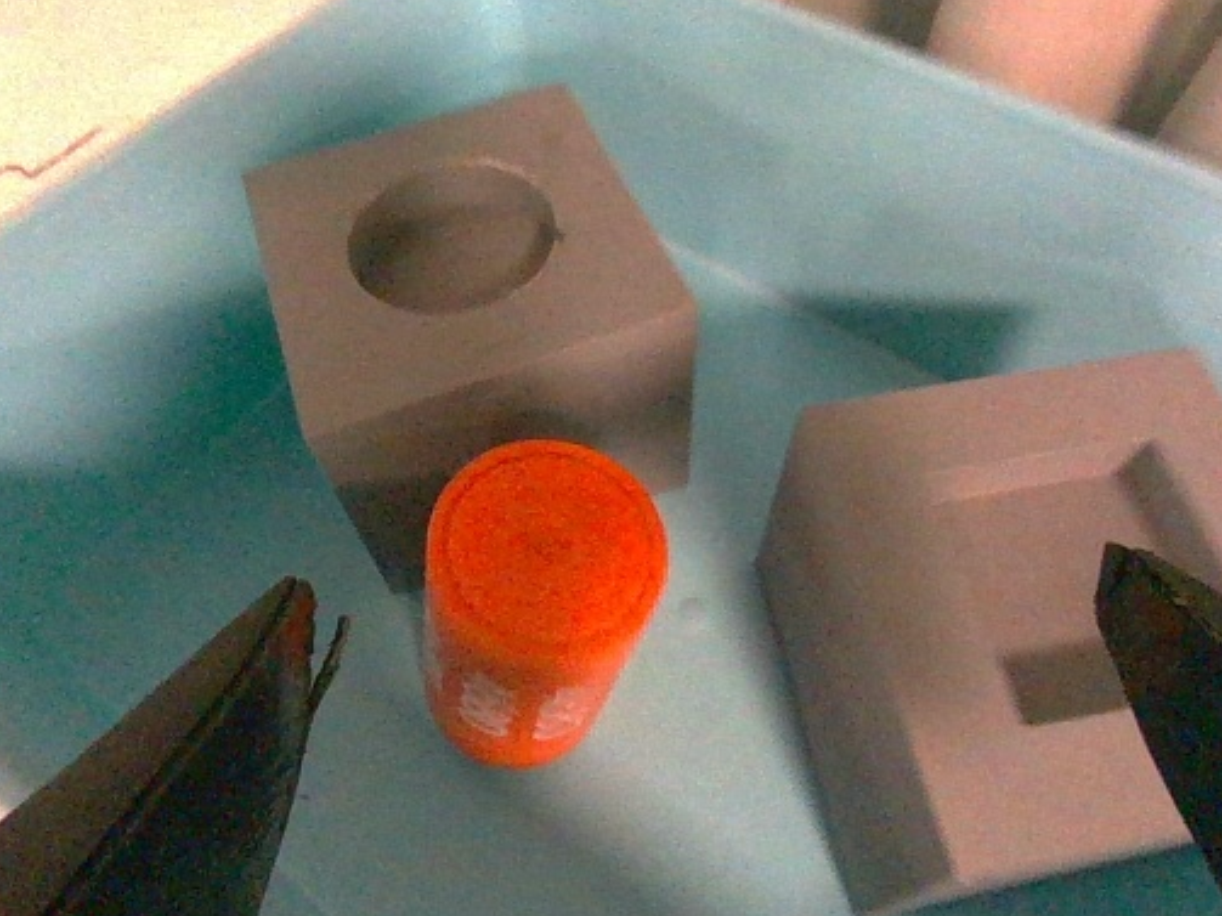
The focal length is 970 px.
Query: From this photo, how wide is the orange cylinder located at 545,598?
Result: about 0.041 meters
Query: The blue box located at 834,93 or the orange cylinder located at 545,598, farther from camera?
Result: the blue box
